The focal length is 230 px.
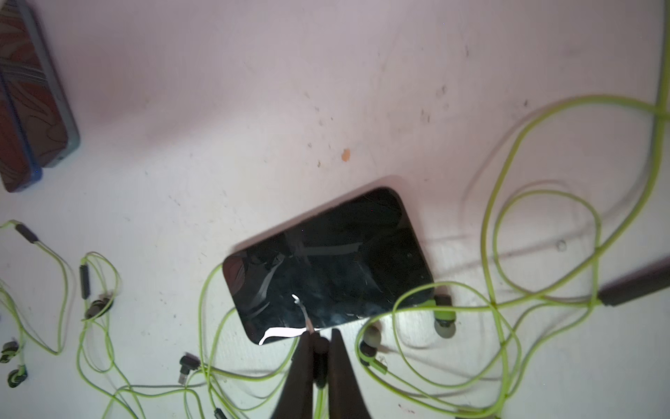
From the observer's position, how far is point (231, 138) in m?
0.185

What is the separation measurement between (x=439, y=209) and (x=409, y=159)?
3.4cm

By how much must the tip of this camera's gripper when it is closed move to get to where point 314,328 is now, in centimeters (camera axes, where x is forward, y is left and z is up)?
(8.2, 0.8, -3.3)

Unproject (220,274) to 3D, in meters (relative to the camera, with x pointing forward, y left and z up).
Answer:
(0.205, 0.090, -0.053)

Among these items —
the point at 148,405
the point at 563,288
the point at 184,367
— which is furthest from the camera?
the point at 148,405

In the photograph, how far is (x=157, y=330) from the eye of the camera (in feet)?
0.787

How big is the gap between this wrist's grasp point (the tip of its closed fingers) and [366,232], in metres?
0.076

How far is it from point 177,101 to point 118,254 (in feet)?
0.539

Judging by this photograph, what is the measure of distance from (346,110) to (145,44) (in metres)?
0.187

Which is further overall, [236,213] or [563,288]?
[236,213]

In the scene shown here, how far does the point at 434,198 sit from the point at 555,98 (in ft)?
0.239

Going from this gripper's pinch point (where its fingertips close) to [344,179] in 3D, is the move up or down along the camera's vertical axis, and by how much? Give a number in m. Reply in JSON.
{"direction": "up", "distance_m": 0.070}

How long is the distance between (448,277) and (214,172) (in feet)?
0.616

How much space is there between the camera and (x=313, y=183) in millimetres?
168

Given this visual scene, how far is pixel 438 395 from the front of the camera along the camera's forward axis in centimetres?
15.8

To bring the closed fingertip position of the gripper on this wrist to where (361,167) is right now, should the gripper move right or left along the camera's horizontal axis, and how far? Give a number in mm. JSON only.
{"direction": "right", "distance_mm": 25}

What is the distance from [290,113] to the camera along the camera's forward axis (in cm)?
16.7

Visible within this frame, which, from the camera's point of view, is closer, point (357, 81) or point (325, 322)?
point (357, 81)

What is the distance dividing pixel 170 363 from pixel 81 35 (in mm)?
311

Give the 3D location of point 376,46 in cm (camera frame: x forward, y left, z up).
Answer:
(14.4, -3.3, 9.3)

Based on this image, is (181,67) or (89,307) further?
(89,307)

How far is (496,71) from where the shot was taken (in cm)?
12.7

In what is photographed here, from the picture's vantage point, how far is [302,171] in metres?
0.169

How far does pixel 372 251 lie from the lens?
0.156 metres

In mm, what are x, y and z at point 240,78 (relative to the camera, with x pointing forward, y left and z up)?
(176, 62, 92)

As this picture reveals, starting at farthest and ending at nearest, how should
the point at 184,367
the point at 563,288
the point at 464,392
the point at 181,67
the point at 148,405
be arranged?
the point at 148,405 > the point at 184,367 > the point at 181,67 > the point at 464,392 > the point at 563,288

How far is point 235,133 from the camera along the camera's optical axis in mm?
183
